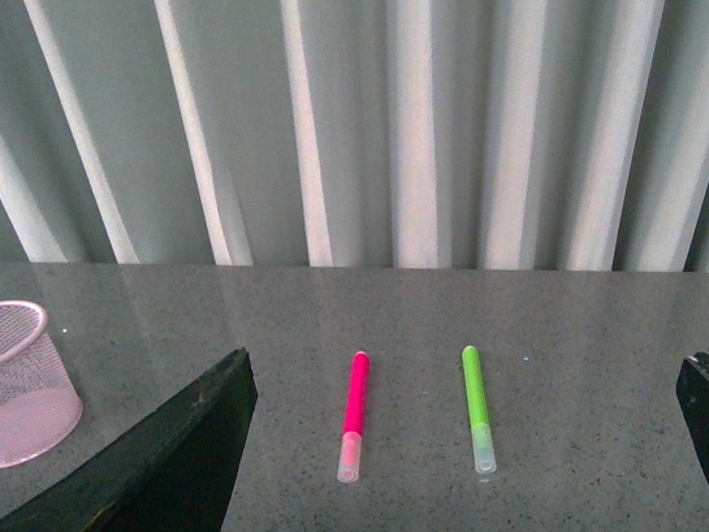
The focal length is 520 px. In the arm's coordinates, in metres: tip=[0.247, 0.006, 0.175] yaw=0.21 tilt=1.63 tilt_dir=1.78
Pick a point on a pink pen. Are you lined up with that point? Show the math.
Pink pen: at (351, 415)
Where the gripper would land, going straight down: below the picture
Gap right in the picture: about -0.067 m
Gap up in the picture: about 0.246 m
Picture right, in the arm's axes = (cos(yaw), sin(yaw)) = (cos(0.21), sin(0.21)) = (0.978, 0.208)
Picture up, in the arm's axes = (-sin(yaw), cos(yaw)) = (-0.208, 0.978)
Move = gap right * picture right + gap up * picture up = -0.067 * (0.978, 0.208) + 0.246 * (-0.208, 0.978) = (-0.117, 0.227) m
Target = tip + move = (0.247, 0.006) + (-0.117, 0.227) = (0.130, 0.233) m
Distance to move = sqrt((-0.117)^2 + 0.227^2) = 0.255 m
Lined up (within 0.02 m)? 0.255 >= 0.02, so no
